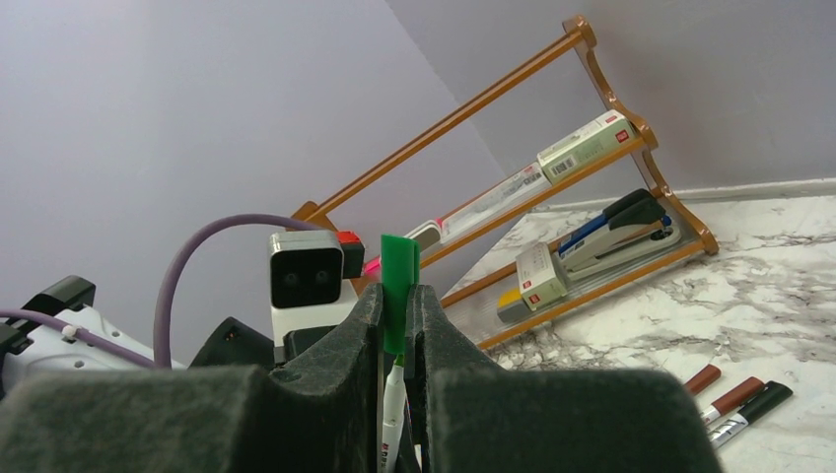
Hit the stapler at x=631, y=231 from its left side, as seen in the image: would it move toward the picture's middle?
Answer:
no
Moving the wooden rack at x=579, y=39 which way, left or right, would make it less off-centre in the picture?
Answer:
left
